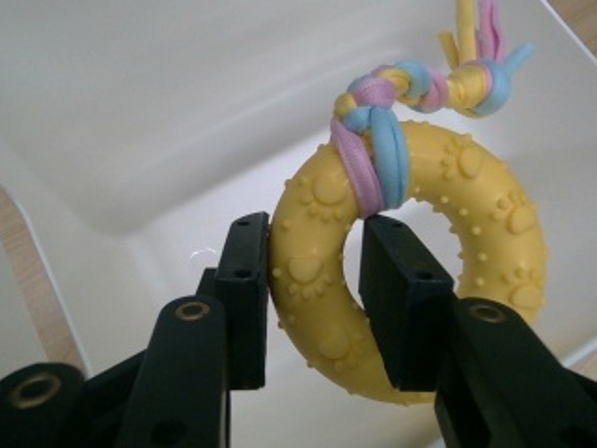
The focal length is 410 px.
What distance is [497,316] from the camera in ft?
0.23

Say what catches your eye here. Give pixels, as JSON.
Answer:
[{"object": "braided pastel rope", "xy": [402, 92]}, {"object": "yellow nubbed rubber ring toy", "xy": [495, 224]}]

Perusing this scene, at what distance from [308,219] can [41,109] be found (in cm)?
15.7

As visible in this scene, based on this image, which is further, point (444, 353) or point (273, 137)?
point (273, 137)

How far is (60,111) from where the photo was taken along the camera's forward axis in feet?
0.61

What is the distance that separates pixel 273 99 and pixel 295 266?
20.3cm

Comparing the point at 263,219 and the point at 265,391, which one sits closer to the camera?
the point at 263,219

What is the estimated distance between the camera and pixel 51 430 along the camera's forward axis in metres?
0.05

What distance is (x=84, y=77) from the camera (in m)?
0.18

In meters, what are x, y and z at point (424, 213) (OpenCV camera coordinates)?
(0.079, -0.006, 0.261)

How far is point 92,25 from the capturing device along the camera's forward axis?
0.17 metres

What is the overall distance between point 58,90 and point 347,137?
15.6 centimetres

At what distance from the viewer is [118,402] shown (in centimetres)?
6.3

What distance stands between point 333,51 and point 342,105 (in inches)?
7.90

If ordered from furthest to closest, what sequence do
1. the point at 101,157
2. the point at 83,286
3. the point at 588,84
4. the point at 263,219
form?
the point at 101,157, the point at 588,84, the point at 83,286, the point at 263,219

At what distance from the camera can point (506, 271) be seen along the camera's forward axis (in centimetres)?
8.5

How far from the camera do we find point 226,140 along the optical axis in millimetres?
257

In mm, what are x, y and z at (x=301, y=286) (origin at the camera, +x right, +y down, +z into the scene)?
(0, 13, 83)
